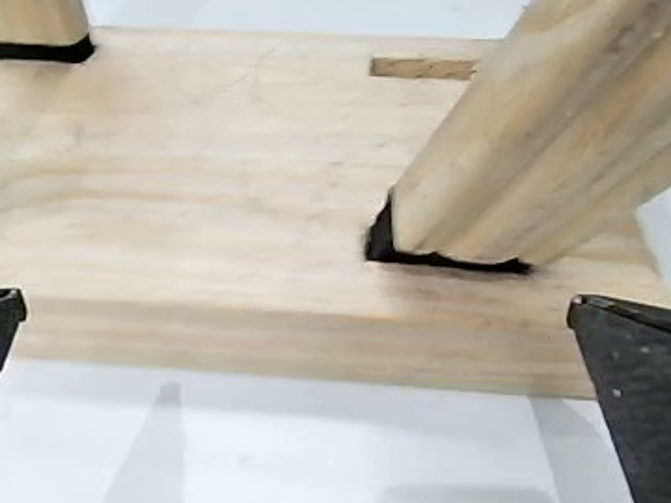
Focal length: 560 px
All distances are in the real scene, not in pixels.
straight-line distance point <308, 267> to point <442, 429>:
2 in
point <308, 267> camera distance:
5 in
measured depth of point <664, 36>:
3 in
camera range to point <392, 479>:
5 in
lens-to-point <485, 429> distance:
5 in
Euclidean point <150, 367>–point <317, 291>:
2 in
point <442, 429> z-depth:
5 in
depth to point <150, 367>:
5 in
